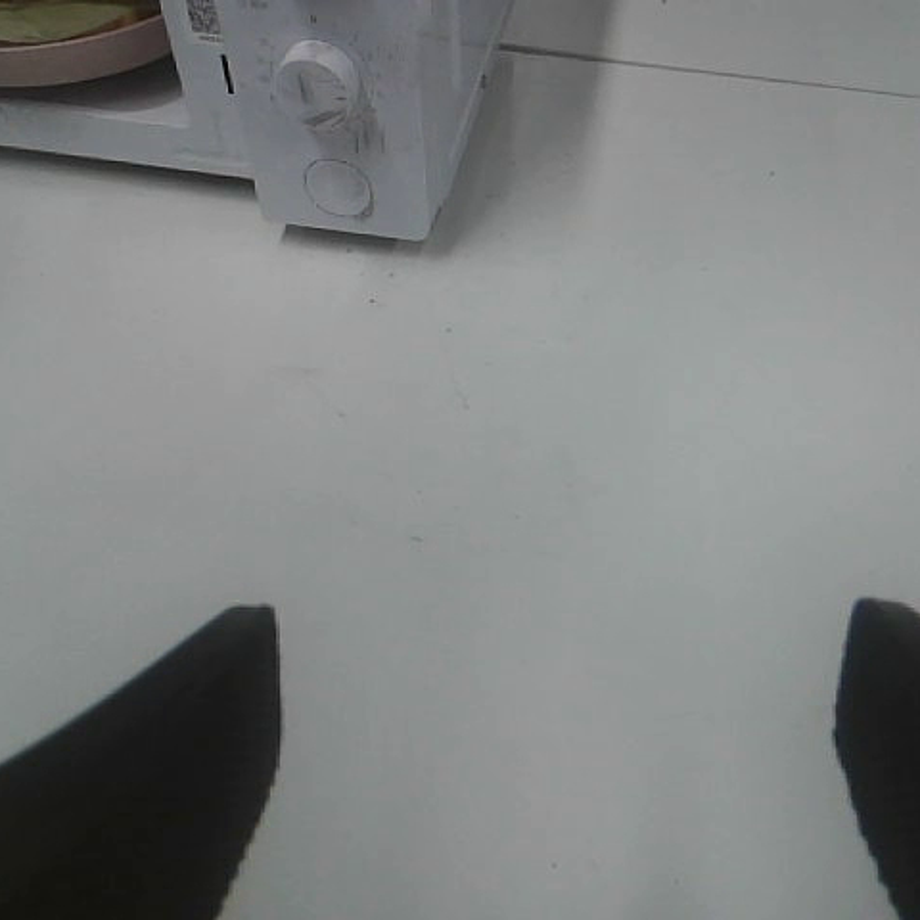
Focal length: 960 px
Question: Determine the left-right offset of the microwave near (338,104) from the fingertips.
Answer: 0.096 m left

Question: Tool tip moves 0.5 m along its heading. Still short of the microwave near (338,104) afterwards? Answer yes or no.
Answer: no

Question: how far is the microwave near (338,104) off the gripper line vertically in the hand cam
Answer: 0.051 m up

